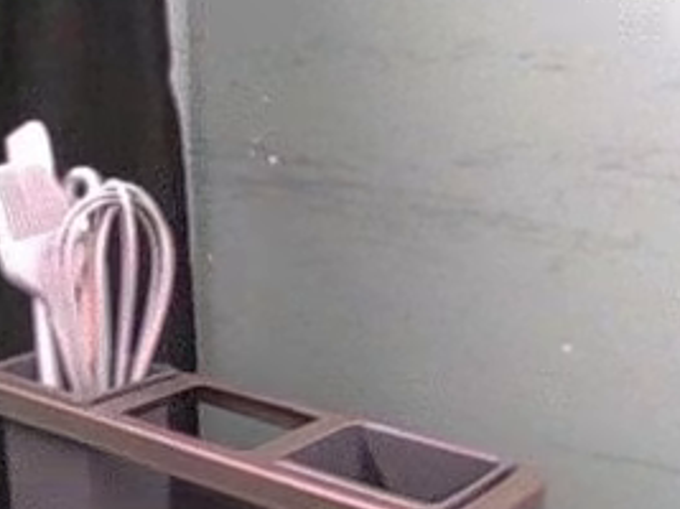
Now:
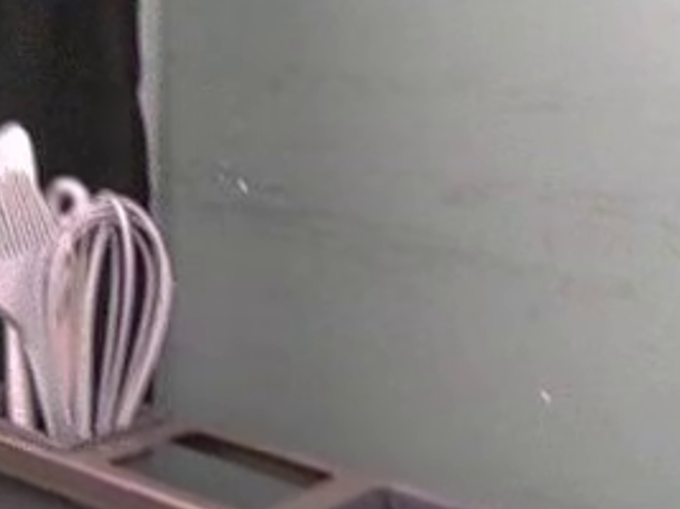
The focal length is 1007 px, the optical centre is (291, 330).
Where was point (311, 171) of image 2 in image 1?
[335, 142]
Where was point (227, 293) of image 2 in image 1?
[261, 262]
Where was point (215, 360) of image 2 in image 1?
[252, 326]
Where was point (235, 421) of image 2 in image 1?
[274, 383]
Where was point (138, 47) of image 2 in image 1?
[166, 29]
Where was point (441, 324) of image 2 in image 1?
[464, 283]
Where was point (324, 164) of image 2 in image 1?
[347, 134]
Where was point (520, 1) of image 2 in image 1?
out of view
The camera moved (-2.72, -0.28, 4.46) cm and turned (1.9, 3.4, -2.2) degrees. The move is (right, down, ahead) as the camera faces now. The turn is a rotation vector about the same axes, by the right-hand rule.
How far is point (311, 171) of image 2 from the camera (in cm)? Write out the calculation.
In image 1: (335, 142)
Lens distortion: small
Corrected for the turn = (335, 142) rotated by (-1.9, -3.4, 2.2) degrees = (282, 177)
Parallax in x = 282 - 311 = -29 px
Pixels from centre = 282 - 291 = -9 px
Depth = (focal length * move right - pixels from centre * move ahead) / parallax = (1007 * (-2.72) - (-9) * 4.46) / (-29) = (-2739.04 - (-40.14)) / (-29) = -2698.9 / (-29) = 93.1 cm
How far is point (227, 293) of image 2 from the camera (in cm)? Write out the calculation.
In image 1: (261, 262)
Lens distortion: small
Corrected for the turn = (261, 262) rotated by (-1.9, -3.4, 2.2) degrees = (203, 293)
Parallax in x = 203 - 227 = -24 px
Pixels from centre = 203 - 291 = -88 px
Depth = (focal length * move right - pixels from centre * move ahead) / parallax = (1007 * (-2.72) - (-88) * 4.46) / (-24) = (-2739.04 - (-392.48)) / (-24) = -2346.56 / (-24) = 97.8 cm
